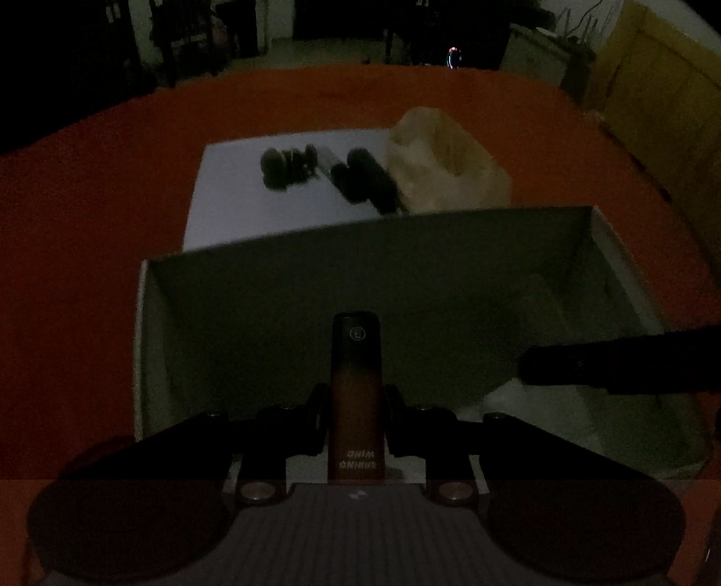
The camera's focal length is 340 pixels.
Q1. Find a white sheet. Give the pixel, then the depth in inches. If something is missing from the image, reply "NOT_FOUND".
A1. x=235, y=193, 13 inches

